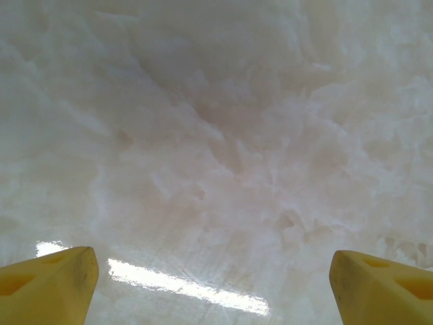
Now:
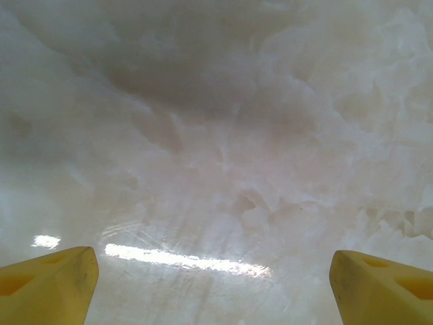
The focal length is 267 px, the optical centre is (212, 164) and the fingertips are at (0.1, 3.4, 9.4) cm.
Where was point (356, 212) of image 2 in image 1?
[377, 240]
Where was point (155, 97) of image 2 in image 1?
[227, 128]
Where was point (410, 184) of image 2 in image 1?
[423, 220]
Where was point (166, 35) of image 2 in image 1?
[241, 82]
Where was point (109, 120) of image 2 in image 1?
[190, 142]
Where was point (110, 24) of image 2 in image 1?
[202, 71]
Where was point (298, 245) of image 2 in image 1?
[326, 263]
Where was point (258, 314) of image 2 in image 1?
out of view
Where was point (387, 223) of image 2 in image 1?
[402, 252]
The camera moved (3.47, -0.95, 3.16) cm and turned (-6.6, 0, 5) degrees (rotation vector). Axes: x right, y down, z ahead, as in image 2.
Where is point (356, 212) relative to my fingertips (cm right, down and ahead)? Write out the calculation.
Same point in image 1: (377, 240)
Lens distortion: small
With the camera's turn undone = (377, 240) rotated by (6.6, 0, -5) degrees = (378, 194)
Parallax in x = 378 - 356 = 22 px
Pixels from centre = 378 - 212 = 166 px
Depth = (focal length × move right - pixels from centre × move ahead) / parallax = (267 × 3.47 - 166 × 3.16) / 22 = (926.49 - 524.56) / 22 = 401.93 / 22 = 18.3 cm
Right of the camera ≈ 10.1 cm
Down from the camera ≈ 3.3 cm
Offset = (right, down, depth) - fingertips = (10.1, 3.3, 18.3) - (0.1, 3.4, 9.4) = (10.0, -0.1, 8.9) cm
Would the fingertips close on that exact spot? no
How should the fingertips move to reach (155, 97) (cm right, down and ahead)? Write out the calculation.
Same point in image 1: (227, 128)
Lens distortion: small
With the camera's turn undone = (227, 128) rotated by (6.6, 0, -5) degrees = (223, 95)
Parallax in x = 223 - 155 = 68 px
Pixels from centre = 223 - 212 = 11 px
Depth = (focal length × move right - pixels from centre × move ahead) / parallax = (267 × 3.47 - 11 × 3.16) / 68 = (926.49 - 34.76) / 68 = 891.73 / 68 = 13.1 cm
Right of the camera = (x - centre x) × depth / focal length = (155 - 212) × 13.1 / 267 = -2.8 cm
Down from the camera = (y - centre y) × depth / focal length = (97 - 164) × 13.1 / 267 = -3.3 cm
Offset = (right, down, depth) - fingertips = (-2.8, -3.3, 13.1) - (0.1, 3.4, 9.4) = (-2.9, -6.7, 3.7) cm
Would the fingertips close on that exact spot? no
